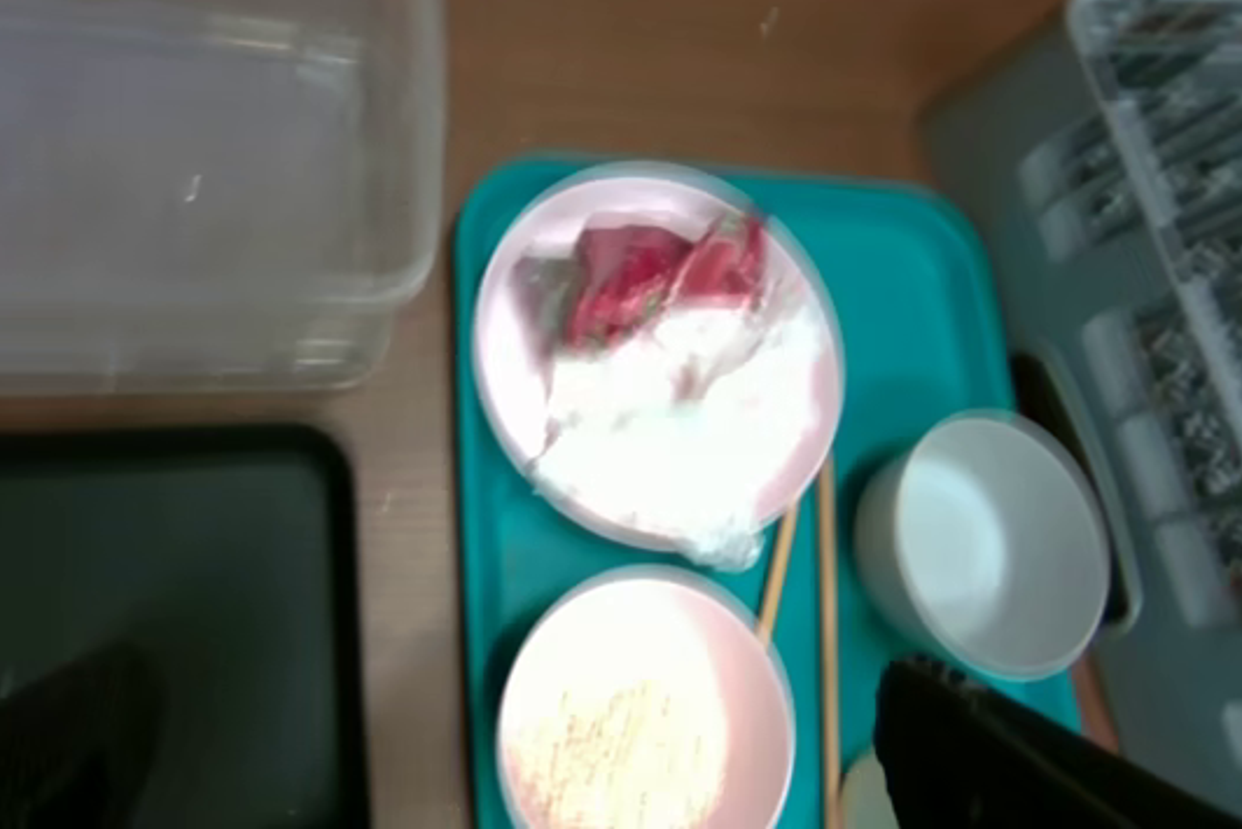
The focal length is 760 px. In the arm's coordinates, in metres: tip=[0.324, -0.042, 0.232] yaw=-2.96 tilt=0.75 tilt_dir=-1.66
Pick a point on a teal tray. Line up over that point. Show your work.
Teal tray: pixel (885, 237)
Going straight down, the gripper lands at: (379, 632)
Error right in the picture ≈ 0.274 m
Error up in the picture ≈ 0.218 m
Picture right, in the arm's axes = (cos(yaw), sin(yaw)) = (cos(-2.96), sin(-2.96)) = (-0.984, -0.181)
Picture up, in the arm's axes = (-sin(yaw), cos(yaw)) = (0.181, -0.984)
Move = error right * picture right + error up * picture up = 0.274 * (-0.984, -0.181) + 0.218 * (0.181, -0.984) = (-0.230, -0.264) m
Goal = tip + move = (0.324, -0.042) + (-0.230, -0.264) = (0.094, -0.306) m
Length of the move = sqrt((-0.230)^2 + (-0.264)^2) = 0.350 m
Lined up to begin with (within 0.02 m)? 0.350 >= 0.02, so no
